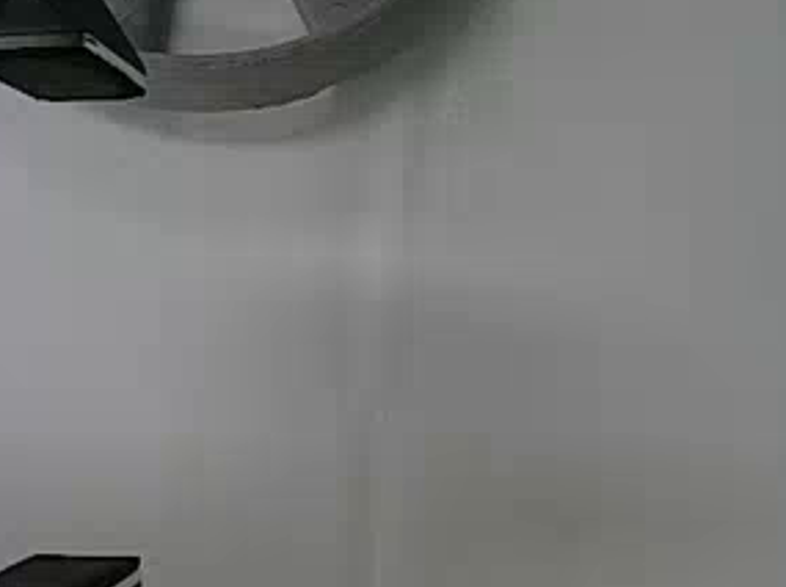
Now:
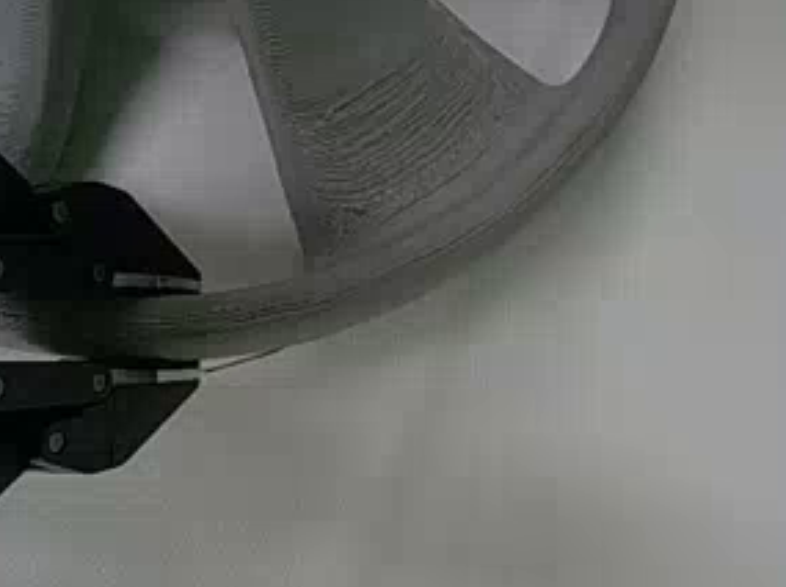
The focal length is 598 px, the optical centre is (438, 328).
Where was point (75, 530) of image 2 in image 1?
[224, 270]
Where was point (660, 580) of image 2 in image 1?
[592, 233]
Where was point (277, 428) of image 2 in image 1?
[326, 184]
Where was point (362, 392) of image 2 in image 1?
[372, 151]
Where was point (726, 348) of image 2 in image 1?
[599, 77]
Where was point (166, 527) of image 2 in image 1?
[277, 257]
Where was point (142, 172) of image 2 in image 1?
[197, 46]
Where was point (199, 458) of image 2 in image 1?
[285, 212]
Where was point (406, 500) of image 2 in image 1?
[417, 212]
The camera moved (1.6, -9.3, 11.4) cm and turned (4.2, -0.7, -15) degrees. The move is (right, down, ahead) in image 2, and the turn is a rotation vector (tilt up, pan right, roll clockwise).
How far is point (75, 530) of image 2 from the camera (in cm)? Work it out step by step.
In image 1: (224, 270)
Lens distortion: small
Corrected for the turn = (224, 270) rotated by (-4.2, 0.7, 15) degrees = (250, 262)
Parallax in y = 262 - 530 = -268 px
Pixels from centre = 262 - 328 = -66 px
Depth = (focal length · move down - pixels from centre · move ahead) / parallax = (598 · (-9.3) - (-66) · 11.4) / (-268) = (-5561.4 - (-752.4)) / (-268) = -4809 / (-268) = 17.9 cm
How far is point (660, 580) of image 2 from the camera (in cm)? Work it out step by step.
In image 1: (592, 233)
Lens distortion: small
Corrected for the turn = (592, 233) rotated by (-4.2, 0.7, 15) degrees = (612, 321)
Parallax in y = 321 - 580 = -259 px
Pixels from centre = 321 - 328 = -7 px
Depth = (focal length · move down - pixels from centre · move ahead) / parallax = (598 · (-9.3) - (-7) · 11.4) / (-259) = (-5561.4 - (-79.8)) / (-259) = -5481.6 / (-259) = 21.2 cm
